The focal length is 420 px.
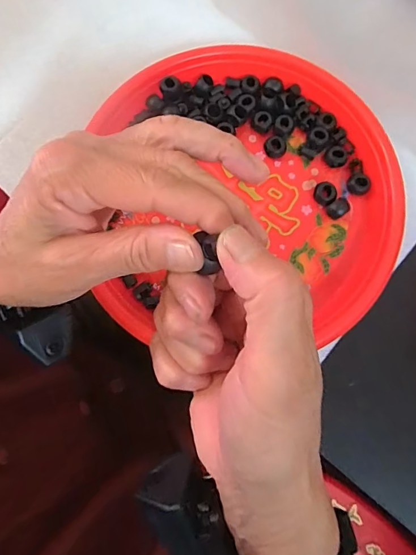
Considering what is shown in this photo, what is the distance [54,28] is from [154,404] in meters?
0.35

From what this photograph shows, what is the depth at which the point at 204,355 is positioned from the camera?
18.7cm

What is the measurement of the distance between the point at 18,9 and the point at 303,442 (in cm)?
41.6

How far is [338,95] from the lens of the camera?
31.5 cm

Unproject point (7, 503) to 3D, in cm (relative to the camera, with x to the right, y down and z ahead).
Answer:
(-10.9, 11.8, 25.1)

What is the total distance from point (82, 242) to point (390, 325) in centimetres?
47.2

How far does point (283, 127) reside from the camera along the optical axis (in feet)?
1.05

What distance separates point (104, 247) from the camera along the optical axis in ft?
0.56

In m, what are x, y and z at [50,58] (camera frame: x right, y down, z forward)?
(-0.140, -0.200, 0.347)

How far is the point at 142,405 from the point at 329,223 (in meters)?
0.23

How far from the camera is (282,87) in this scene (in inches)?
12.63

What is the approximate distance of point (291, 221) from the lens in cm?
32.0

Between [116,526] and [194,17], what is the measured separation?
1.293ft

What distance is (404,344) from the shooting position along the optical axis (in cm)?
52.3

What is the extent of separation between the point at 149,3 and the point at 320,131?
201mm

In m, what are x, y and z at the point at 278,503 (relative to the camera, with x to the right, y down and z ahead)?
(0.027, 0.082, 0.173)

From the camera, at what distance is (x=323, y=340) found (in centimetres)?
29.0

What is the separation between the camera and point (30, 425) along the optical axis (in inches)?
11.87
